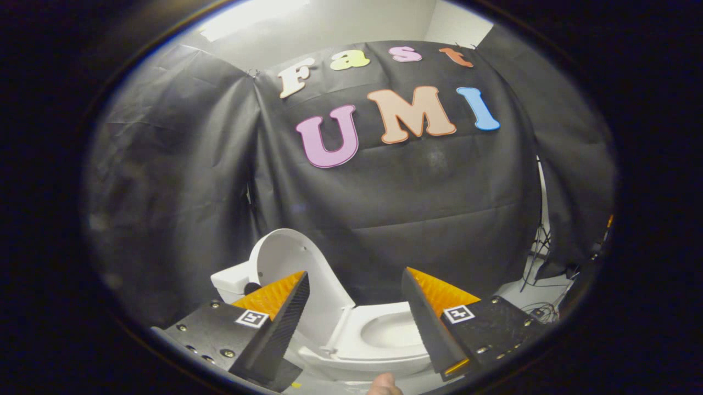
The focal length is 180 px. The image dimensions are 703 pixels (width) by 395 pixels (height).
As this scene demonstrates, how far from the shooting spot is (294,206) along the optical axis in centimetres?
85.1

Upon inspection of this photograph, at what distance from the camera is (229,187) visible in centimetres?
62.3

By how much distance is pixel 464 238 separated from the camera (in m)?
0.67

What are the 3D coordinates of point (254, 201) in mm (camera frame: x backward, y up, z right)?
(-778, 20, -493)

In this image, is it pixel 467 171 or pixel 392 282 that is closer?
pixel 467 171

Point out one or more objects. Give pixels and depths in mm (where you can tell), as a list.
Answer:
- seat ring (360, 351)
- tank (234, 281): 268 mm
- white toilet (379, 340)

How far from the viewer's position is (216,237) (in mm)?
538

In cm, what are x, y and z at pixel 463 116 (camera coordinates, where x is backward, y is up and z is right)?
(-63.4, 47.8, 50.6)

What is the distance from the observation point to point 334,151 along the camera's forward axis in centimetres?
79.6

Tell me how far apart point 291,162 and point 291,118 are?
11.30 inches

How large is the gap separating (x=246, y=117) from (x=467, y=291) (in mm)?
1547

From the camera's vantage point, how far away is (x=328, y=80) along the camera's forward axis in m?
0.75

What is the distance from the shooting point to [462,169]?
663 millimetres

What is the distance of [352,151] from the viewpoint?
0.77 meters

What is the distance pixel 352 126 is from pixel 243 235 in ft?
2.46

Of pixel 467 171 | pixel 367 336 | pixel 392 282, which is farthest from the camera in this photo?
pixel 392 282

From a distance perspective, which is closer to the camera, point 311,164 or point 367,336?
point 367,336

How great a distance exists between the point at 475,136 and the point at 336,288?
93.8 cm
